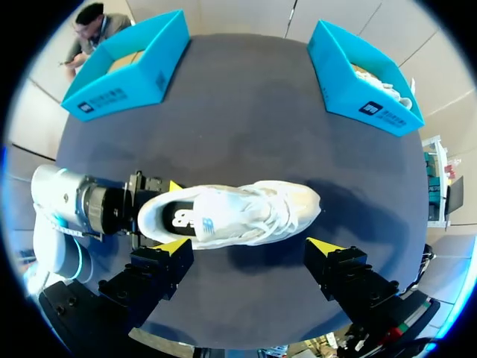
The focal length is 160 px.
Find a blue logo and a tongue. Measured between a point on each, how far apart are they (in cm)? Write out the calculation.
Blue logo: at (207, 224), depth ≈ 18.6 cm
Tongue: at (224, 212), depth ≈ 18.8 cm
Offset across the image ≈ 2.7 cm
Depth offset = 18.8 − 18.6 = 0.2 cm
Distance = √(offset across the image² + depth offset²) = √(2.7² + 0.2²) = 2.7 cm
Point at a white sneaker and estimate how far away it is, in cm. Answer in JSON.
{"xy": [265, 212], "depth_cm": 19.8}
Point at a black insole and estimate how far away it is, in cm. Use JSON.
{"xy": [177, 223], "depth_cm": 23.3}
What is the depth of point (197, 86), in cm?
31.4
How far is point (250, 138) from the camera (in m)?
0.31
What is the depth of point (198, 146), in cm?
29.6
